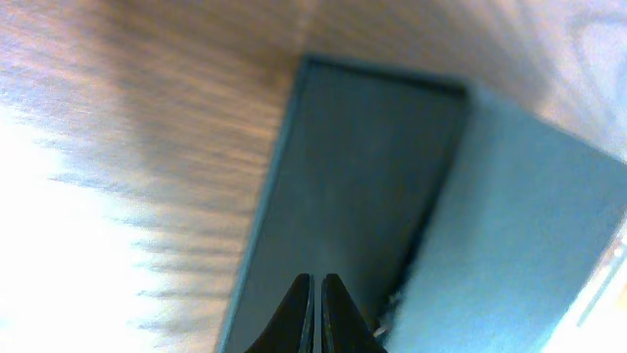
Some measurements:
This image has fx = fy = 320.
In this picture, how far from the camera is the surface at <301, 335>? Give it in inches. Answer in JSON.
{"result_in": 2.5}
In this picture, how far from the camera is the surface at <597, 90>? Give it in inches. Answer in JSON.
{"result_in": 12.3}
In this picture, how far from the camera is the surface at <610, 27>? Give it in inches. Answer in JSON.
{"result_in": 10.7}
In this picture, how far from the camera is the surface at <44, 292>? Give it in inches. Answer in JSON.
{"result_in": 4.6}
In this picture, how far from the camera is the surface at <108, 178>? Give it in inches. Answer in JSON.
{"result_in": 4.5}
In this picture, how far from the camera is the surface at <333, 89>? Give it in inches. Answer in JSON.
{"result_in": 4.6}
